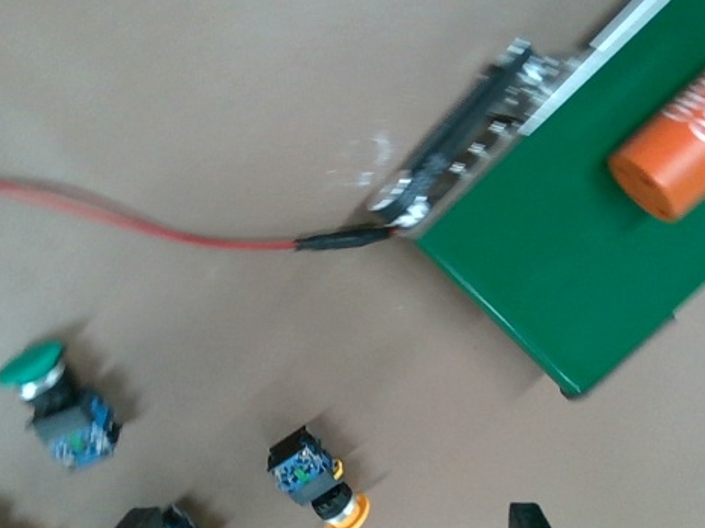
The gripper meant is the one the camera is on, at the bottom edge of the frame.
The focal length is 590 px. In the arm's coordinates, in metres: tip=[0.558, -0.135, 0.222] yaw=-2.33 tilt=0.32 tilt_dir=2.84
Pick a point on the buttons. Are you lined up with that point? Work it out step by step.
Buttons: pixel (319, 480)
Going straight down, the gripper lands at: (307, 265)
Error right in the picture ≈ -0.003 m
Error up in the picture ≈ -0.146 m
Picture right, in the arm's axes = (cos(yaw), sin(yaw)) = (cos(-2.33), sin(-2.33)) = (-0.688, -0.725)
Picture up, in the arm's axes = (-sin(yaw), cos(yaw)) = (0.725, -0.688)
Move = error right · picture right + error up · picture up = -0.003 · (-0.688, -0.725) + (-0.146) · (0.725, -0.688) = (-0.104, 0.103) m
Target = tip + move = (0.558, -0.135) + (-0.104, 0.103) = (0.454, -0.032) m
Length of the move = √((-0.104)² + 0.103²) = 0.146 m
Lined up (within 0.02 m)? 0.146 ≥ 0.02, so no
